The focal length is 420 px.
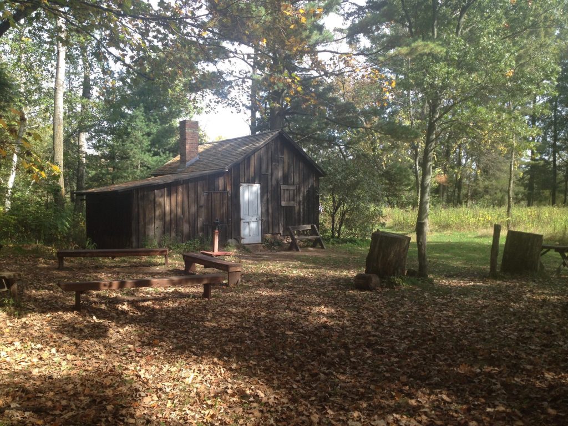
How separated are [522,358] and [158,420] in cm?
404

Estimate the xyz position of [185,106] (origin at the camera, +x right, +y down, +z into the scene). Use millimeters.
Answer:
(-6233, -6759, 26547)

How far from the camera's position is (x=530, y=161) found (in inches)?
1283

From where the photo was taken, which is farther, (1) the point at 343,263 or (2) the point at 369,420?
(1) the point at 343,263

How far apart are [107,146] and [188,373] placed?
78.3 ft

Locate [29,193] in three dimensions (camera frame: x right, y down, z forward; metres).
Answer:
(-11.68, -0.90, 19.27)

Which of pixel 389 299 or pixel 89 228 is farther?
pixel 89 228

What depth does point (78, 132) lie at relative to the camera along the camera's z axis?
78.0 feet

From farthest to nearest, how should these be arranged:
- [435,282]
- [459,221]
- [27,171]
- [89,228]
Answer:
1. [459,221]
2. [89,228]
3. [435,282]
4. [27,171]

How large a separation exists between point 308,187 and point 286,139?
2.51 metres

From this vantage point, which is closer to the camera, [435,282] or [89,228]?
[435,282]

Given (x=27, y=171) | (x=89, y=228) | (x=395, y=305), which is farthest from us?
(x=89, y=228)

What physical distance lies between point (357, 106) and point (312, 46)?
10.7 m

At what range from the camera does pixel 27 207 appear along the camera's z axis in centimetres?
1412

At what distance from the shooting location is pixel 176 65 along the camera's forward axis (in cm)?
995

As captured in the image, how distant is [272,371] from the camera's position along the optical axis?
4.81 m

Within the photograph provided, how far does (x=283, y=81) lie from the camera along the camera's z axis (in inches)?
382

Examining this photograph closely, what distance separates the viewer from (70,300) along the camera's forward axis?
23.6 ft

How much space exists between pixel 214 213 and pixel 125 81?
7075mm

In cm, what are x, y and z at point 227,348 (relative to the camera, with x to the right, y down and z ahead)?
(-73, 175, 543)

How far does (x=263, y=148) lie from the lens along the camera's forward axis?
17.9 metres

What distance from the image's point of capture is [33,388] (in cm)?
402

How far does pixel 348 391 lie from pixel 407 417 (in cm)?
73
